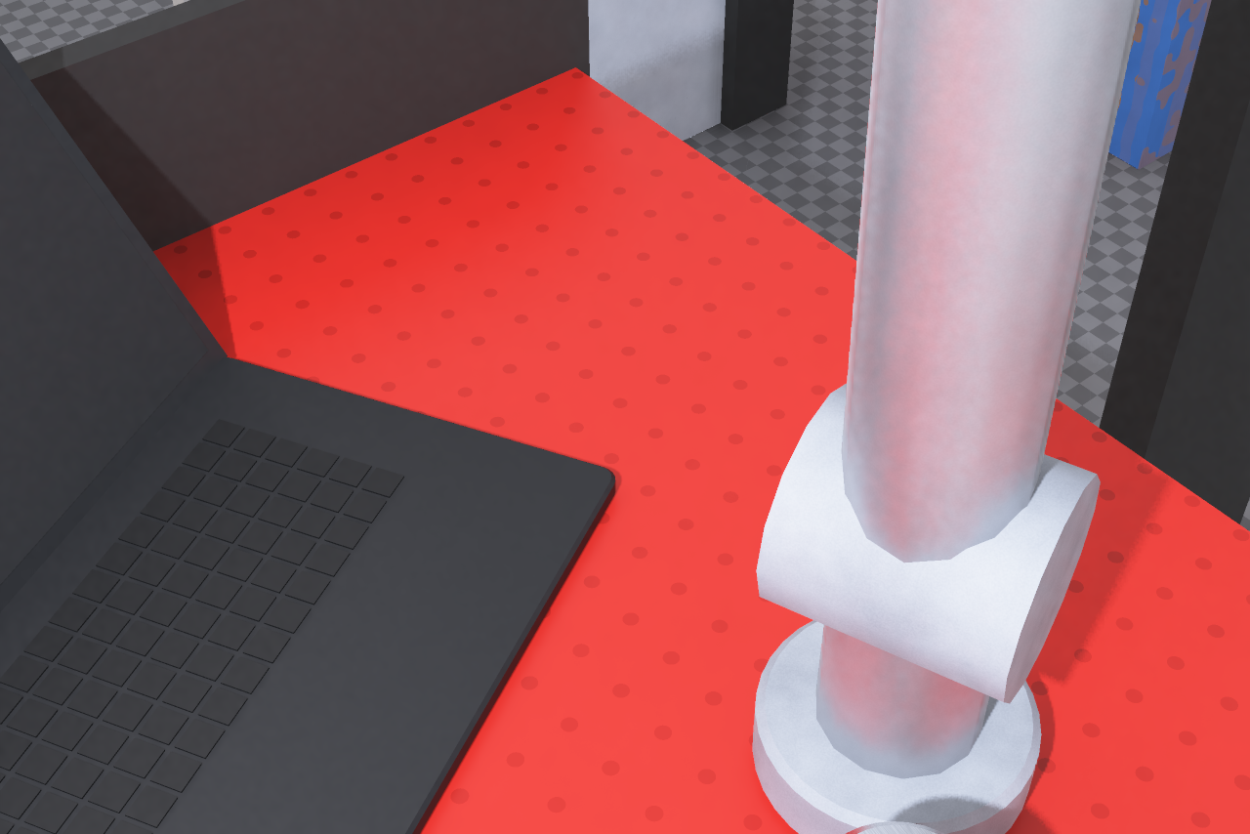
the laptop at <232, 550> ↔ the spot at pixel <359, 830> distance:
18 centimeters.
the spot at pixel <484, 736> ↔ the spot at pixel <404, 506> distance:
14 centimeters.
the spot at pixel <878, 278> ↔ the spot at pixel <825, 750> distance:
26 centimeters.
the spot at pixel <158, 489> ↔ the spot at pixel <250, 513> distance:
5 centimeters.
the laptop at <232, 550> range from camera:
84 centimeters.
